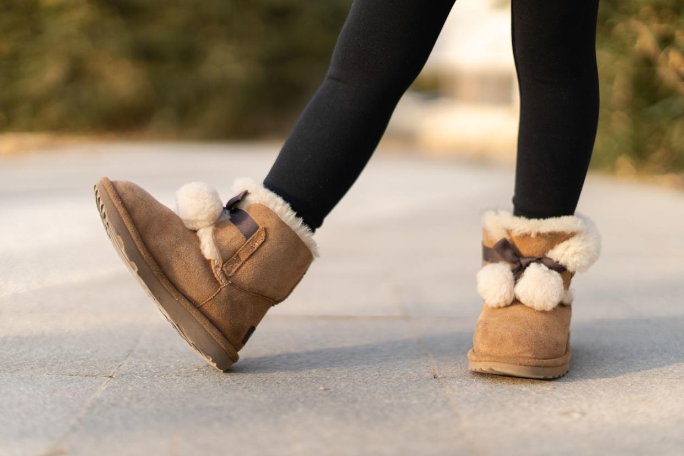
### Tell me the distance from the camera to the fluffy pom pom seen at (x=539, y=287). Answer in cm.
105.6 centimeters

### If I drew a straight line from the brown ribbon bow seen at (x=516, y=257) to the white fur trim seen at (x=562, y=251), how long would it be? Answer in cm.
4.2 centimeters

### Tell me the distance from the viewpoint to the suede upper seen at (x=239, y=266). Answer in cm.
103.3 centimeters

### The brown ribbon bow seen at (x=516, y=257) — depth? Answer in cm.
108.9 centimeters

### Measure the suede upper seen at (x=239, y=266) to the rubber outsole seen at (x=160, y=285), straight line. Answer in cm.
7.1 centimeters

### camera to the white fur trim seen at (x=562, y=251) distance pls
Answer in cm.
107.7 centimeters

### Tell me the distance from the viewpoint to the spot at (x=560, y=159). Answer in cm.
105.6 centimeters

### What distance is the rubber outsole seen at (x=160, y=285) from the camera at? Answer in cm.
101.3 centimeters

